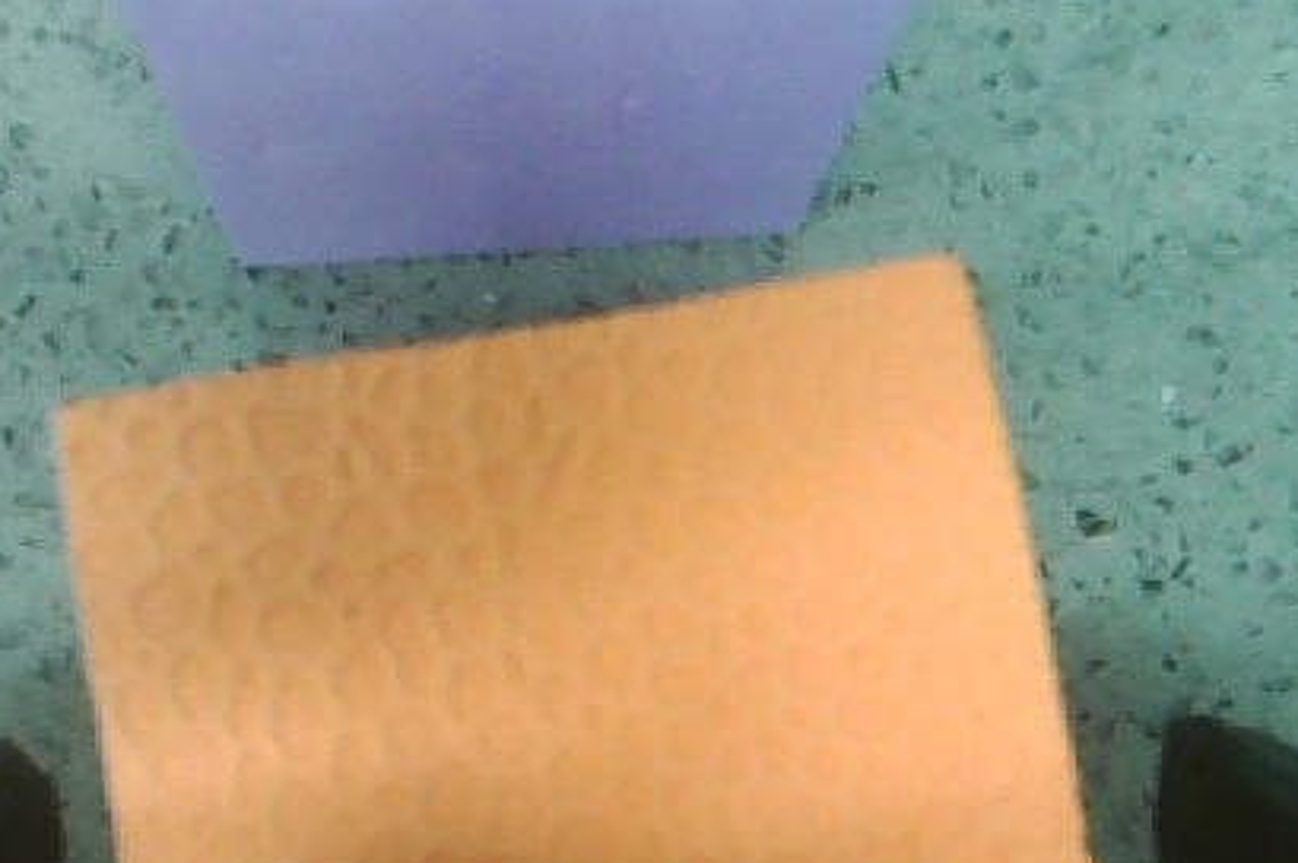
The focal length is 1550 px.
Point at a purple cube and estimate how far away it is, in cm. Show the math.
Location: (445, 20)
Edge pixels: (134, 26), (899, 26)
Size in the image = 899 - 134 = 765 px
True size ≈ 5.9 cm
Distance = focal length × true size / size in the image = 1550 × 5.9 / 765 = 12.0 cm
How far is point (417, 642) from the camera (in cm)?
9.5
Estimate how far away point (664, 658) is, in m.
0.096
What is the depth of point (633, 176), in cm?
14.8
